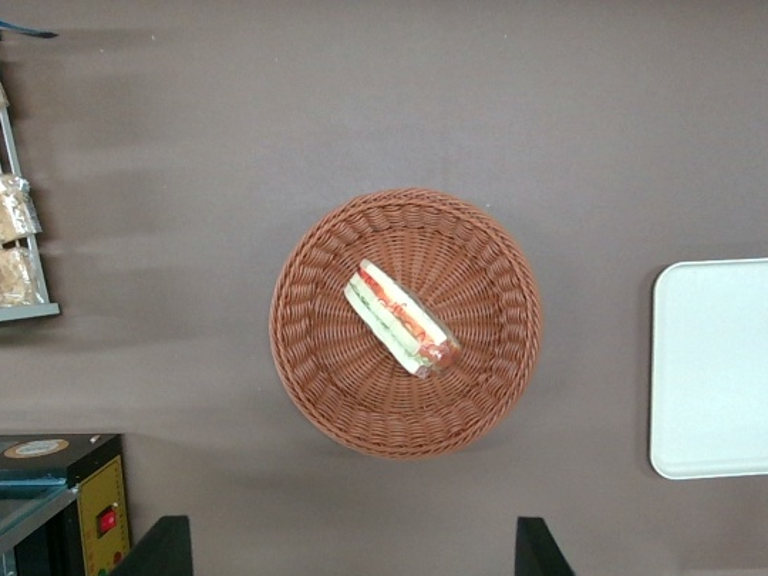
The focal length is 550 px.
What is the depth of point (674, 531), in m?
0.67
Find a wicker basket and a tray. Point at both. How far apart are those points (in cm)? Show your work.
Wicker basket: at (339, 363), depth ≈ 61.3 cm
Tray: at (758, 367), depth ≈ 63.4 cm
Gap in the image plane ≈ 48.3 cm
Depth gap = 63.4 - 61.3 = 2.1 cm
Total distance = sqrt(gap in the image plane^2 + depth gap^2) = sqrt(48.3^2 + 2.1^2) = 48.3 cm
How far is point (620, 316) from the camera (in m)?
0.62
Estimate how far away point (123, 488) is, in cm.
63.6
